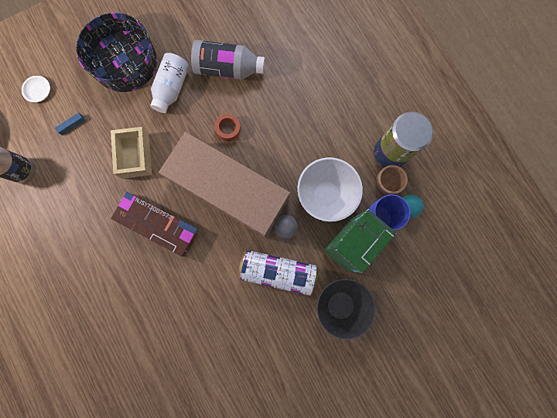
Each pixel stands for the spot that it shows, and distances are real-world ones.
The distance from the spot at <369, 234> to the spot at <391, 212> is 14.8 cm.
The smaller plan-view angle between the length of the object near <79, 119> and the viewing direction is 52 degrees.
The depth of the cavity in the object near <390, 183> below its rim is 3.1 cm.
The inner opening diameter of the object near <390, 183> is 4.5 cm.
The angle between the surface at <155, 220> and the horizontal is 0 degrees.
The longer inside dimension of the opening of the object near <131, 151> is 6.8 cm.
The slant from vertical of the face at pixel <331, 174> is 48 degrees.
